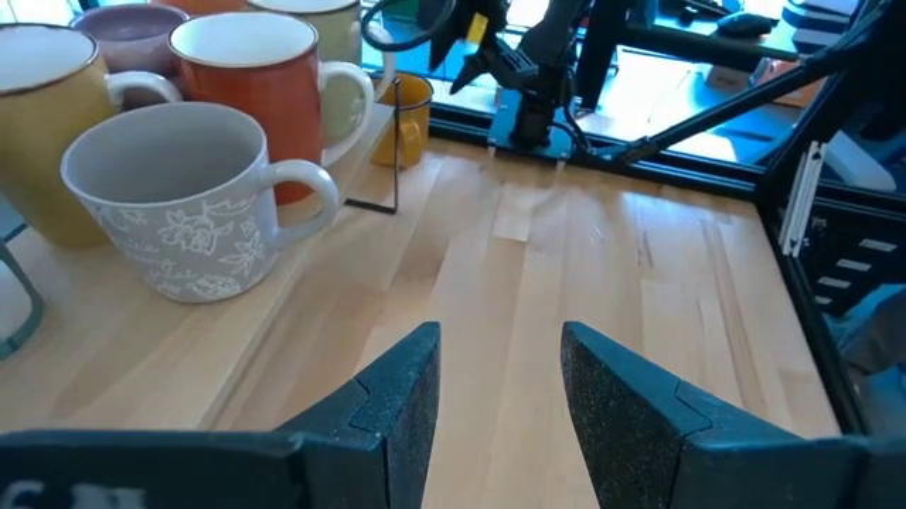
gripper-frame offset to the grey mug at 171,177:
192 mm to the left, 6 mm up and 192 mm forward
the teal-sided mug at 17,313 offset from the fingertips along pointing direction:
101 mm
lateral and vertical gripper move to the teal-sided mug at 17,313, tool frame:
224 mm to the left and 44 mm down
